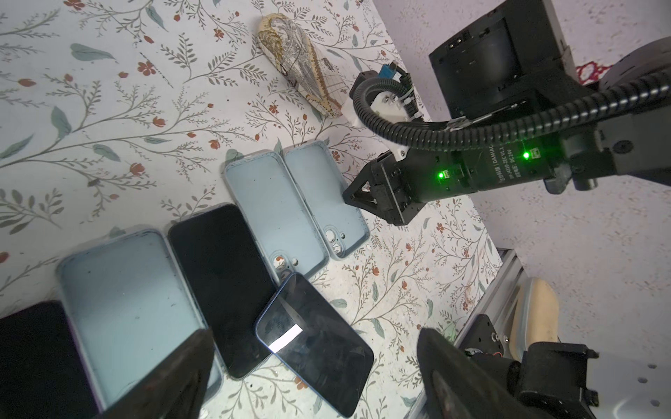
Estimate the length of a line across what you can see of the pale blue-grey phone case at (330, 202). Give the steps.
Physical size ≈ 15.2 cm
Edges: (302, 145), (354, 250)
Size in the image = sqrt((354 - 302)^2 + (250 - 145)^2) = 117 px
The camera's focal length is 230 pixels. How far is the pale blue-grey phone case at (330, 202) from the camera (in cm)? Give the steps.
Depth = focal length * physical size / size in the image = 230 * 15.2 / 117 = 29.9 cm
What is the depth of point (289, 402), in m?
0.231
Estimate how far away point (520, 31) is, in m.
0.145
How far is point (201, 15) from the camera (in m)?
0.304
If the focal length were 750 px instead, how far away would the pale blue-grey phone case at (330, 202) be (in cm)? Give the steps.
Depth = focal length * physical size / size in the image = 750 * 15.2 / 117 = 97.4 cm
